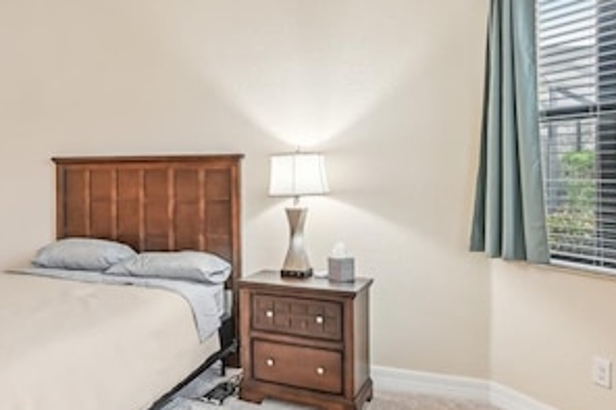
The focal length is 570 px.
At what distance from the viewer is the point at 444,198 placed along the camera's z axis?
3.32 meters

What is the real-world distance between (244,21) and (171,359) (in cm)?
212

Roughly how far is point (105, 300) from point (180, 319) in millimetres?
385

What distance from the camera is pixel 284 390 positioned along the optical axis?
3.08 metres

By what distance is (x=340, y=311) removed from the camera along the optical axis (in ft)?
9.71

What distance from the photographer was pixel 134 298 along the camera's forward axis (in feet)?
9.14

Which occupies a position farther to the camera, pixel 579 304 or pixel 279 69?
pixel 279 69

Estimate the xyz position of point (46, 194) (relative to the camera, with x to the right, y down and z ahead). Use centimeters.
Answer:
(-200, -8, 410)

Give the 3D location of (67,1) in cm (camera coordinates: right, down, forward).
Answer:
(-180, -151, 395)

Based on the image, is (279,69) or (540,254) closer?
(540,254)

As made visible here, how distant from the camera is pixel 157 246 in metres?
3.76

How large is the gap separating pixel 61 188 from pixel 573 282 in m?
3.28

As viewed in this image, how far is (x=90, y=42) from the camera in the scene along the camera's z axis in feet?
12.9

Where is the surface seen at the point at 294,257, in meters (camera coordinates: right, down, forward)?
(-0.10, 0.29, 3.28)

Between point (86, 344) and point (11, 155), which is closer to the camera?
point (86, 344)

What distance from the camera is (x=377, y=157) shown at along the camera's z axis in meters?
3.41

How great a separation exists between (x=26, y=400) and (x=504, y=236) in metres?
2.30

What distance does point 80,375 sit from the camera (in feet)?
6.78

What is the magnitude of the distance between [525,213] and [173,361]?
1850 millimetres

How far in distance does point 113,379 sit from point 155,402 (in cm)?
40

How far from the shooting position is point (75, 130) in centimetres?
400

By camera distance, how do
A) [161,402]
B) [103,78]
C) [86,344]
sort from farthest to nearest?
[103,78] → [161,402] → [86,344]

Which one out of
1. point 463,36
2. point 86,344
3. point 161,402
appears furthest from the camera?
point 463,36
